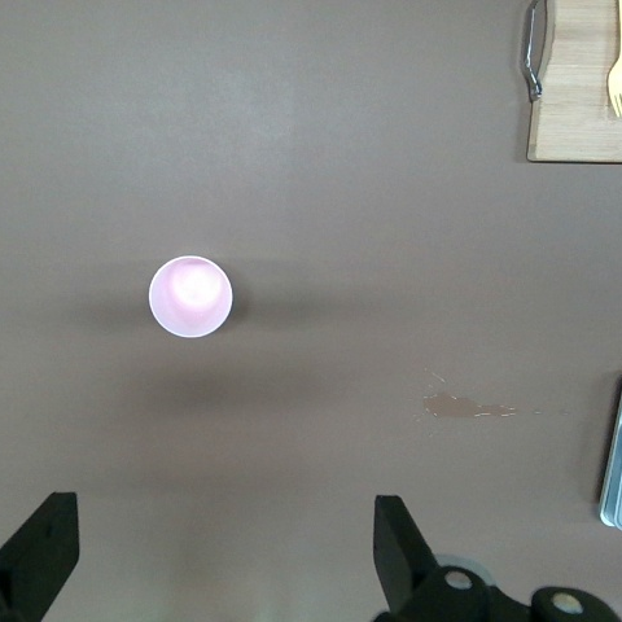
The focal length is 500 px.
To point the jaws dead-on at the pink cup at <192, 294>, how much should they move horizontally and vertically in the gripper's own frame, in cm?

left: 6.3 centimetres and up: 5.3 centimetres

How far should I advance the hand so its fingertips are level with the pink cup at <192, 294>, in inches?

14.9 inches

